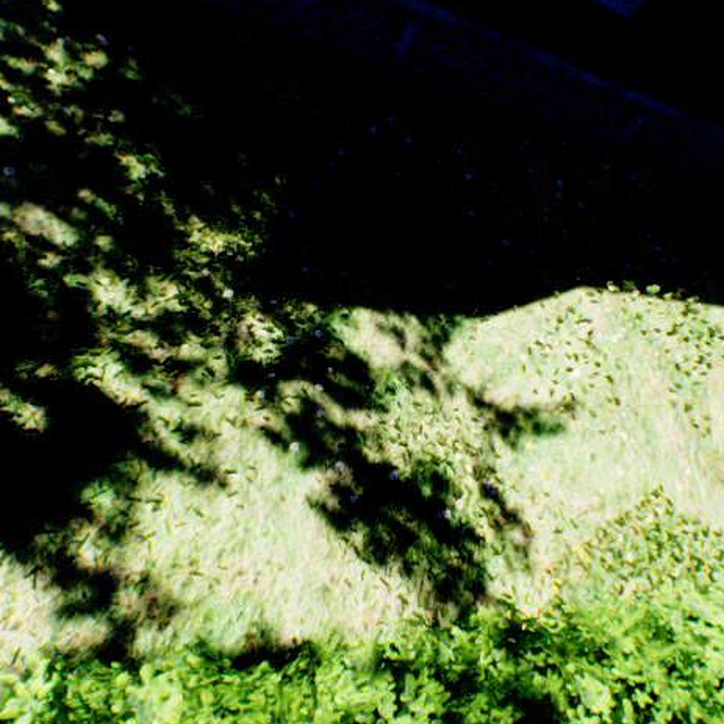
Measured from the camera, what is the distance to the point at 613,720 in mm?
2637

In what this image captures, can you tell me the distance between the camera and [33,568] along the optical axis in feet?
10.6

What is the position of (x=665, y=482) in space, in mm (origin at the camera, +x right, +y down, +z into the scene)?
(3252, 1278, 5277)

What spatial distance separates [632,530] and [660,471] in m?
0.93

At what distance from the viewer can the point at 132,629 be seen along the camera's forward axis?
339 centimetres

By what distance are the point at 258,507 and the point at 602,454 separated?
3.44 metres

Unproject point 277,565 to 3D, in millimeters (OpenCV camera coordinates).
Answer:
(-618, 1505, 3881)

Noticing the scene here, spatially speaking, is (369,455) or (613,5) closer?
(369,455)

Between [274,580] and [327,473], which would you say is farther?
[327,473]

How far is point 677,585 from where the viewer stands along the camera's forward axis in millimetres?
4753

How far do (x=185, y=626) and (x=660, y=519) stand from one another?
4.40 metres

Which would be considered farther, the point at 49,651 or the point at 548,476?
the point at 548,476

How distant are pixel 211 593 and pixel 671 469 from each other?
4785 mm

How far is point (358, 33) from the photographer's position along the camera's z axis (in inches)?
268

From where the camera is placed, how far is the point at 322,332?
4.88 meters

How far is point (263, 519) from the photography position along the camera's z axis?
3971mm

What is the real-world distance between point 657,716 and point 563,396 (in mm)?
3077

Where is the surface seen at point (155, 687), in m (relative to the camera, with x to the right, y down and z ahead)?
(-0.71, 1.13, 1.87)

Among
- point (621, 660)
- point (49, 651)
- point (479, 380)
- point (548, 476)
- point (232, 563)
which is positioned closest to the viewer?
point (621, 660)

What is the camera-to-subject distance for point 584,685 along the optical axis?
2.52 metres

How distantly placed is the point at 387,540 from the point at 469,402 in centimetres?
175

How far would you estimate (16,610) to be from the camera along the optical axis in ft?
10.5

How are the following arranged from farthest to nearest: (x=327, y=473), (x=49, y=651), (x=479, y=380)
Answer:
(x=479, y=380) → (x=327, y=473) → (x=49, y=651)
